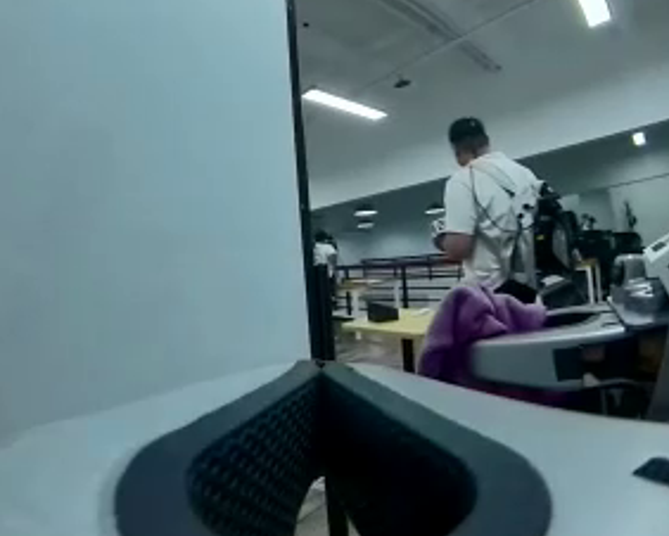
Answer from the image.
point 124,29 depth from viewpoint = 13.4in
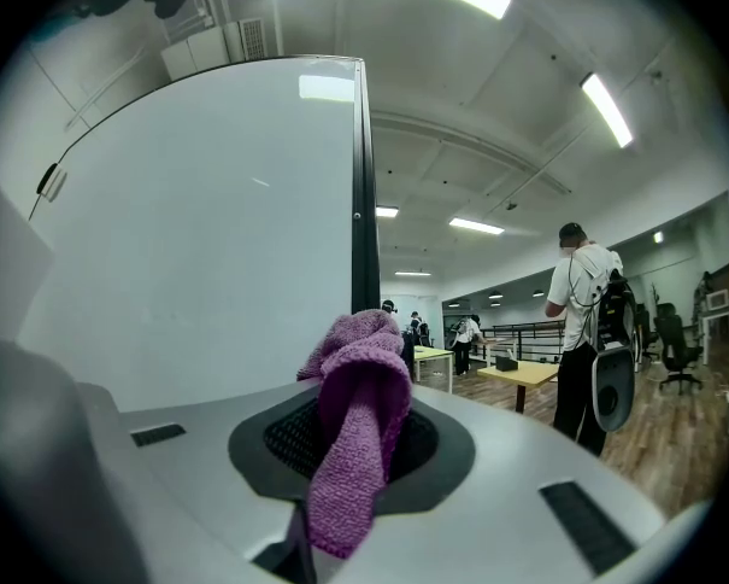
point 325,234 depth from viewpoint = 5.6in
